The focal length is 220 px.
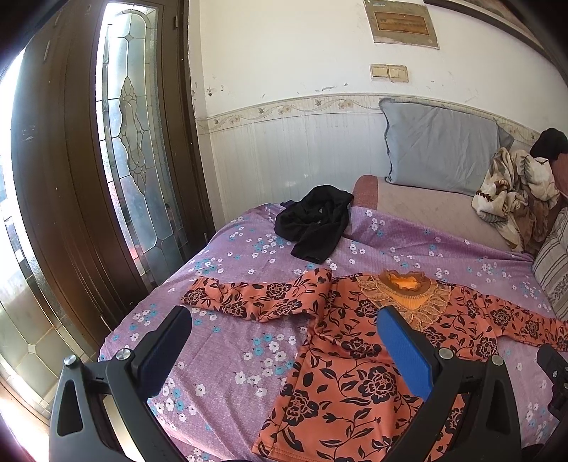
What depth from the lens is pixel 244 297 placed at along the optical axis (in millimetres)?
541

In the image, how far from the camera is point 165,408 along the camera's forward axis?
0.901 feet

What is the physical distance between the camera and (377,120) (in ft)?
2.570

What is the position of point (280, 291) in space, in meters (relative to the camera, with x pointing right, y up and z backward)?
(-0.007, -0.125, -0.568)

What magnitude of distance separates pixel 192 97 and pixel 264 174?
2.080 ft

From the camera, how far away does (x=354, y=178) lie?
3.133 feet

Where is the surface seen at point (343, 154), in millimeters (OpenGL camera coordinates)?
(279, 413, -923)

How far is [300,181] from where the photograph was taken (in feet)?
3.526

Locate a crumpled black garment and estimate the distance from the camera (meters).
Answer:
(314, 224), 0.743 meters

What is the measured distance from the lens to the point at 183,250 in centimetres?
112.5

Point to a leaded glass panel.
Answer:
[138,142]

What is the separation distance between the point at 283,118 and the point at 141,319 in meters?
1.023

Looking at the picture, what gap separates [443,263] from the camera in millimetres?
572

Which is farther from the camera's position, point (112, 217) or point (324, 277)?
point (112, 217)

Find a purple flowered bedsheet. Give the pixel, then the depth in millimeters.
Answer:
(227, 341), 428 millimeters

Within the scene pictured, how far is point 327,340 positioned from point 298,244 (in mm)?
369

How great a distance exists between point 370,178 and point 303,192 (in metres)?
0.359

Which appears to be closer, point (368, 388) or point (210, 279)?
point (368, 388)

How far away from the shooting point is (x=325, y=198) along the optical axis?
2.766ft
